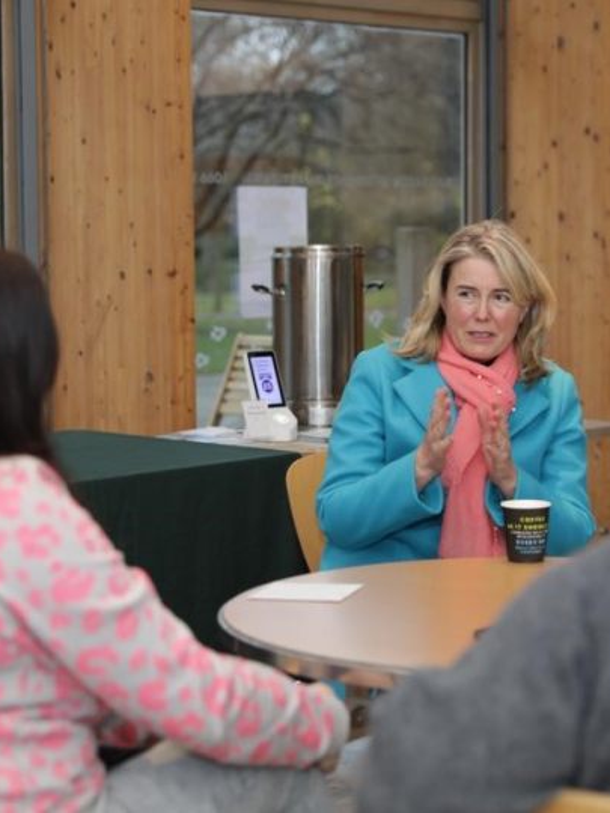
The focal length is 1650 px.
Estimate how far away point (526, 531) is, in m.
2.906
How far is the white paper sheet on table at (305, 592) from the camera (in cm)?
268.8
